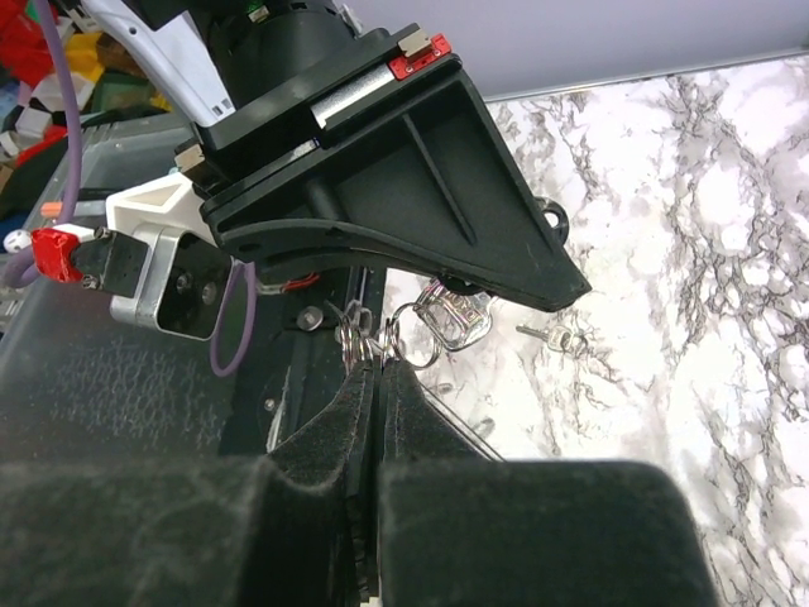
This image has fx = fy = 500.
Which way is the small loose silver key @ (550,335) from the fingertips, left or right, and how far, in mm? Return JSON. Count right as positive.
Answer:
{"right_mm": 142}
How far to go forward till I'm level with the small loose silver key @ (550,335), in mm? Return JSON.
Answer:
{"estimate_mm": 201}
